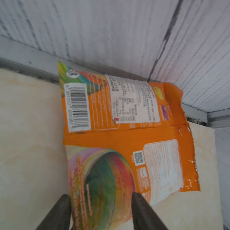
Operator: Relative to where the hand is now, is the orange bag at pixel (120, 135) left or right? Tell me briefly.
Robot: From what I can see, right.
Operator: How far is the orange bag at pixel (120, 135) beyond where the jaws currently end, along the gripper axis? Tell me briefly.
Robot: Estimated 3.0 cm.
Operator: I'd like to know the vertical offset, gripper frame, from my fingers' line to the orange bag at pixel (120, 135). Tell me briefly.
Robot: You need 3.0 cm up.
